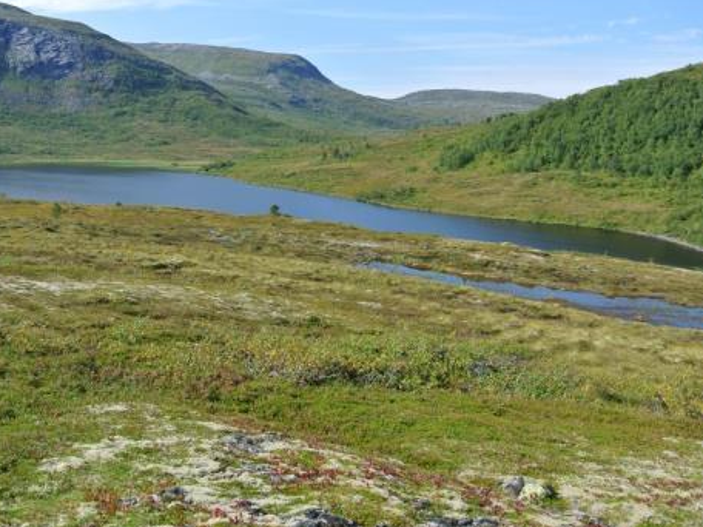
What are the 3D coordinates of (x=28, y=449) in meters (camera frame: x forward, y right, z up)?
(24.87, -12.06, -6.95)

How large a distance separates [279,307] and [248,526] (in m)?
41.6

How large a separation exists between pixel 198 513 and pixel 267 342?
86.5ft

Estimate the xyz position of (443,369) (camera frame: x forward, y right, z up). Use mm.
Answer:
(47687, 6291, -7299)

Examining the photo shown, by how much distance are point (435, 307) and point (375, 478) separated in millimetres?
50601

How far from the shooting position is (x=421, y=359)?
48.1 m

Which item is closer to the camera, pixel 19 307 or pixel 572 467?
pixel 572 467

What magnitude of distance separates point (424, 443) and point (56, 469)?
1678cm

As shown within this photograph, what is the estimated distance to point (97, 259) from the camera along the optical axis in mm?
74071

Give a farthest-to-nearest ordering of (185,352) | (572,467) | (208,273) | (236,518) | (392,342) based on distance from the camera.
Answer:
(208,273)
(392,342)
(185,352)
(572,467)
(236,518)

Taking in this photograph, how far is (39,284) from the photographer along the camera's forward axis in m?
54.7

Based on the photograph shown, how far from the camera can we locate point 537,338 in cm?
6532

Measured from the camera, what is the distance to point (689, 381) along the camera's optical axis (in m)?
56.0

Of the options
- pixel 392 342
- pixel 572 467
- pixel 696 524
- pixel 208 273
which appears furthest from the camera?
pixel 208 273

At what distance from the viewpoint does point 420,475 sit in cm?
2739

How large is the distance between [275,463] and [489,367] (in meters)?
28.0

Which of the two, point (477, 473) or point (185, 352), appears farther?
point (185, 352)

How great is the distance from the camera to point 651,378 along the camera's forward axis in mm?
56355

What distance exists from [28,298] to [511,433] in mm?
35541

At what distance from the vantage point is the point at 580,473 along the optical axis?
30607 mm

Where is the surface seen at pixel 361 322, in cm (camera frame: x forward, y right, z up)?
(5998, 83, -521)

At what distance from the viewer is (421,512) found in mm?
22473
